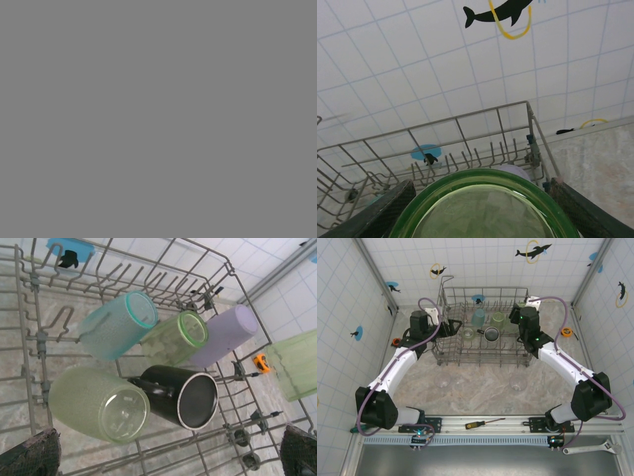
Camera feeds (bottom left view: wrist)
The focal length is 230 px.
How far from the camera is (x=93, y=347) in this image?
330 mm

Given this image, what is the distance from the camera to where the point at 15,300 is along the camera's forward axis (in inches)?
14.21

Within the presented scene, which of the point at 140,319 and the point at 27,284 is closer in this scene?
the point at 140,319

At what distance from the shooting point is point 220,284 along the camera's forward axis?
0.736 metres

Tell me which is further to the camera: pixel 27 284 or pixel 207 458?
pixel 207 458

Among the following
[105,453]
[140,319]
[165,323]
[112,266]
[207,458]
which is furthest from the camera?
[112,266]

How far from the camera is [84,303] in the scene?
445 millimetres

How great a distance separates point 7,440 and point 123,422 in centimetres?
16.1

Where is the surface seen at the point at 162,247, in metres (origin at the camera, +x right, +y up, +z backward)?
(0.009, 0.251, -0.532)

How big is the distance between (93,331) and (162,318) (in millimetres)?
246

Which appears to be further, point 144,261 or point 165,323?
point 144,261

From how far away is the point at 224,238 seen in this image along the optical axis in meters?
0.568

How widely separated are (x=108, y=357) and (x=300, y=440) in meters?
0.292

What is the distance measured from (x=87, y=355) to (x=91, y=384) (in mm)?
153

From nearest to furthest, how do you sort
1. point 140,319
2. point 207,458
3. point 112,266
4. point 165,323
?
point 140,319, point 165,323, point 207,458, point 112,266

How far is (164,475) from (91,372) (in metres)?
0.213

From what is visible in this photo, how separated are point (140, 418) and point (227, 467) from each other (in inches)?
11.41

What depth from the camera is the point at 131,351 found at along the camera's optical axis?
17.40 inches

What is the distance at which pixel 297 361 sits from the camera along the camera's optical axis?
11.66 inches

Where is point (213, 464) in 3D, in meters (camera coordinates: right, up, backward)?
(0.101, -0.198, -0.419)

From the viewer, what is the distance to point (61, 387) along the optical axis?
10.41 inches

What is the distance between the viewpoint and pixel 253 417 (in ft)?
1.500

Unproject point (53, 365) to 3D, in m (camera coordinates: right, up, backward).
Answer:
(-0.158, -0.013, -0.353)
